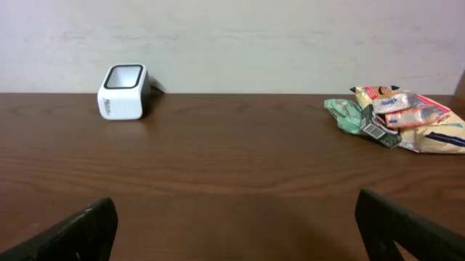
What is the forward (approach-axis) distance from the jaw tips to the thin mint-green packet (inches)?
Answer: approx. 14.8 in
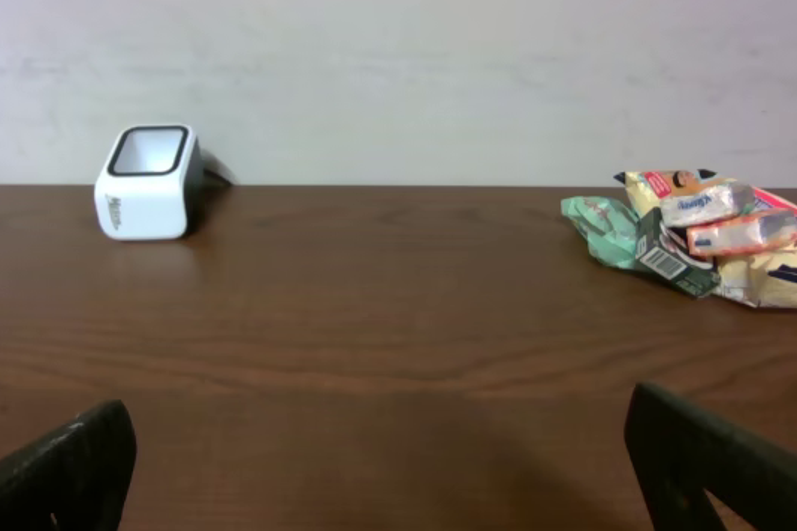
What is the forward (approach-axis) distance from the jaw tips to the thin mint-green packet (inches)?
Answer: approx. 14.6 in
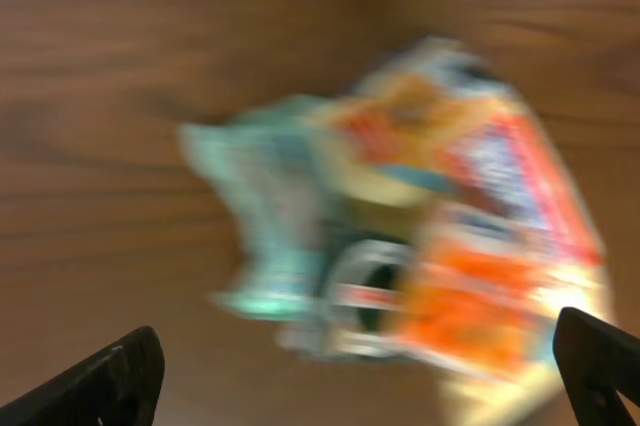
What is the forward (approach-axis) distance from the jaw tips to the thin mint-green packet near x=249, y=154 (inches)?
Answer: approx. 4.6 in
